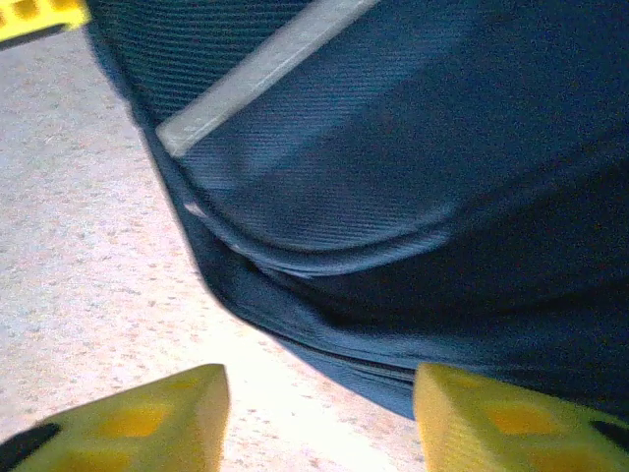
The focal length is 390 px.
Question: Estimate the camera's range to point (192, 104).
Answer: about 0.11 m

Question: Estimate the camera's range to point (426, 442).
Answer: about 0.09 m

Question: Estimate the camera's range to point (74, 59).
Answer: about 0.26 m

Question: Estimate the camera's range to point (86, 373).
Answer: about 0.24 m

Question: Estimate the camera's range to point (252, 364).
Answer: about 0.20 m

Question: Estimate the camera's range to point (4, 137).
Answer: about 0.29 m

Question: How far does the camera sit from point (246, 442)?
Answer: about 0.20 m

